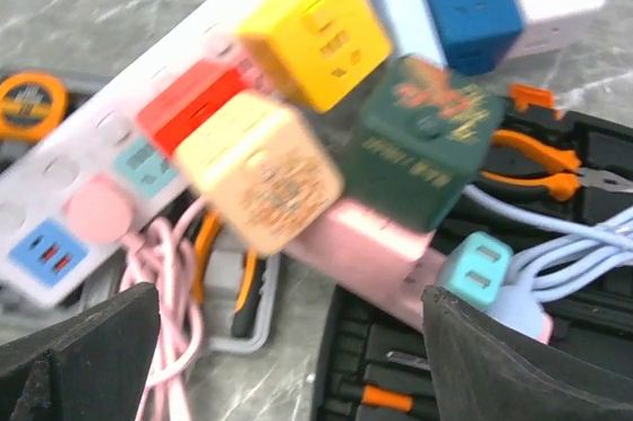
A tool is carried from the red cube plug at (189, 101) straight over to the yellow cube plug at (313, 35). Does it head left or right in the picture? Format: JSON
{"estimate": "right"}
Does a rightward nudge carry the white power strip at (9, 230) toward the centre or away from the centre of the image? Format: JSON
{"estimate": "toward the centre"}
If the red cube plug at (189, 101) is handed over to where the white power strip sits, which way does it travel in the image, right or left? Format: JSON
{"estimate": "left"}
If a gradient fades the image to black at its bottom edge, which of the white power strip or the yellow cube plug at (313, 35) would be dimmed more? Format: JSON
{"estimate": "the white power strip"}
